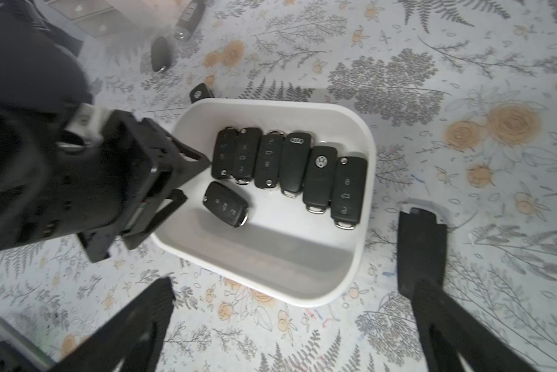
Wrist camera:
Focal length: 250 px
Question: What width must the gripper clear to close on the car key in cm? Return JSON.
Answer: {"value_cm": 3.7}

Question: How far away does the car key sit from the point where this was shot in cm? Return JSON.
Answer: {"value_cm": 30.5}

